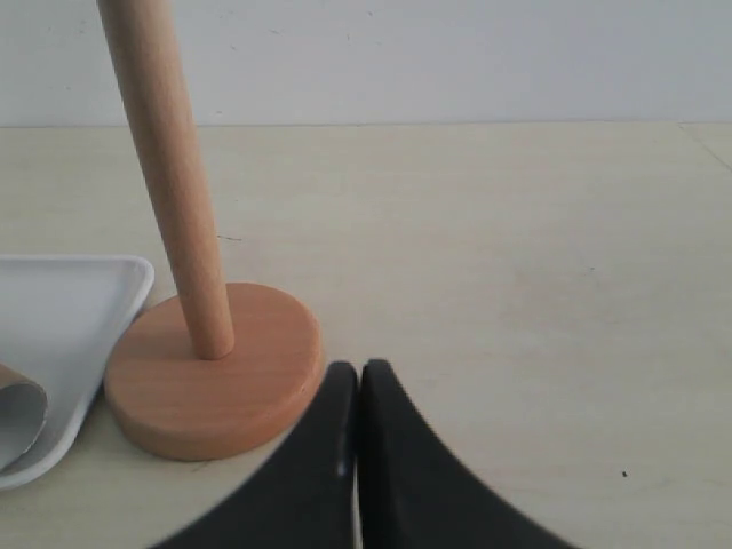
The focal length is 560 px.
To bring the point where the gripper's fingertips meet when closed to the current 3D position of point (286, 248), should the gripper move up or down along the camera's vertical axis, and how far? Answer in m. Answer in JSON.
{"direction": "up", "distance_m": 0.034}

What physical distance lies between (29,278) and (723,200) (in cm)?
57.9

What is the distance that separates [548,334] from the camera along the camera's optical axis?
1.209 ft

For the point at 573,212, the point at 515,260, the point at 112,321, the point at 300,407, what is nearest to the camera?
the point at 300,407

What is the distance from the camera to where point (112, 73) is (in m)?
0.631

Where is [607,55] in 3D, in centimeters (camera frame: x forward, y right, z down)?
(61.3, 26.2, -21.1)

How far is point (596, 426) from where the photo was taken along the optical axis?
1.015ft

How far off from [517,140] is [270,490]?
598mm

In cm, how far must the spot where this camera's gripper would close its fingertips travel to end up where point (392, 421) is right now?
3.1

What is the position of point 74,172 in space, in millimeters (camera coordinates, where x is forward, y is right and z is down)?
(573, -292, -80)

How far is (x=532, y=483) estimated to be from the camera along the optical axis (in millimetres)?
282

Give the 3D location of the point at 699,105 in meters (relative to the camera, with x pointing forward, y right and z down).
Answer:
(0.645, 0.379, -0.165)

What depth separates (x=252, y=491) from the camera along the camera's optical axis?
0.070 metres

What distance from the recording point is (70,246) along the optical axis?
463 mm

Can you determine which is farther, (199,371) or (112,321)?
(112,321)

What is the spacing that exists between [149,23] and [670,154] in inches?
21.43

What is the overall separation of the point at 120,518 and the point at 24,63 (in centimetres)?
55.1

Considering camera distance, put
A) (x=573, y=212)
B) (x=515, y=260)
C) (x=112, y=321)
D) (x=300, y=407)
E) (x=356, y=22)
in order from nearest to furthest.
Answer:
(x=300, y=407), (x=112, y=321), (x=515, y=260), (x=573, y=212), (x=356, y=22)

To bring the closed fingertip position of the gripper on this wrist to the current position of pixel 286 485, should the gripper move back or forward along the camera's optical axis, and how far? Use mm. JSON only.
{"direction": "back", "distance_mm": 48}

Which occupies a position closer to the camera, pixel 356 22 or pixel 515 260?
pixel 515 260

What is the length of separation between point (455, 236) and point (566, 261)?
8.8 centimetres

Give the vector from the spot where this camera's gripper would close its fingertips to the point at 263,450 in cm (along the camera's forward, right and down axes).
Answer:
(18.0, -5.3, 7.3)

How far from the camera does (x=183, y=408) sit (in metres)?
0.298

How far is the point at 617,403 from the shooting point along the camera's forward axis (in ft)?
1.055

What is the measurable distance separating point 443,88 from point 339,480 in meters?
0.608

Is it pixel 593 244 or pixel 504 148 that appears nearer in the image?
pixel 593 244

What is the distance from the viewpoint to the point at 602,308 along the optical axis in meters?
0.389
